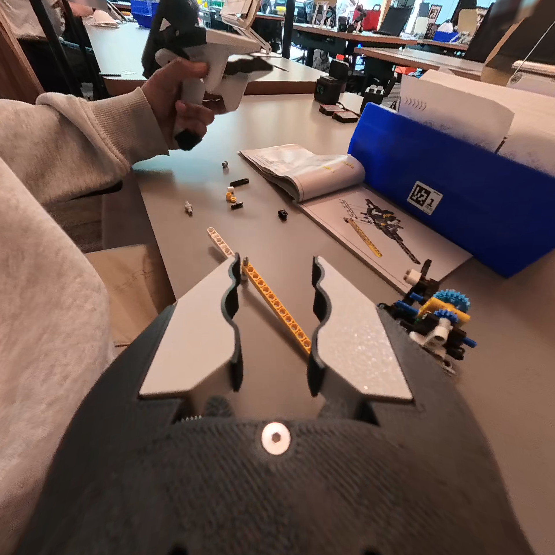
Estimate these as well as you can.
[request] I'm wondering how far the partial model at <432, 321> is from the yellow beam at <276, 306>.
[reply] approx 0.11 m
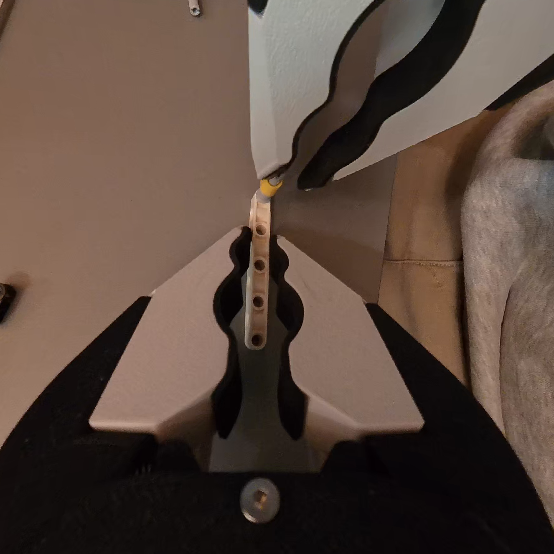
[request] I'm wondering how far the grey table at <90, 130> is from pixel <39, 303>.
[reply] approx 0.08 m
